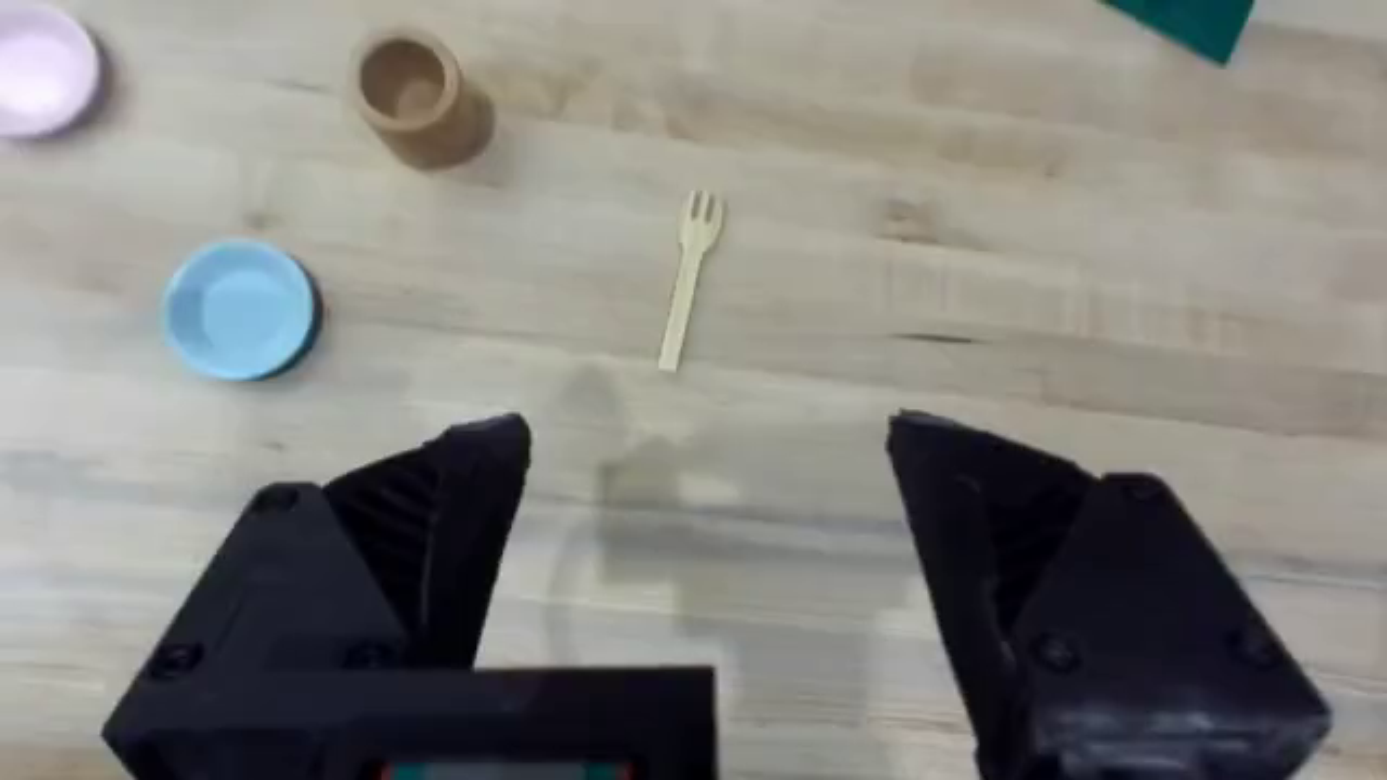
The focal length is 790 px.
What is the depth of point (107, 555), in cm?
43.1
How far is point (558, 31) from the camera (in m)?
0.482
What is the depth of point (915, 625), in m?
0.467
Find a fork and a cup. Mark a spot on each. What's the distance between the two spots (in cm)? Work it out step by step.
Fork: at (690, 278), depth ≈ 47.0 cm
Cup: at (417, 98), depth ≈ 44.9 cm
Offset across the image ≈ 18.4 cm
Depth offset = 47.0 − 44.9 = 2.1 cm
Distance = √(offset across the image² + depth offset²) = √(18.4² + 2.1²) = 18.5 cm
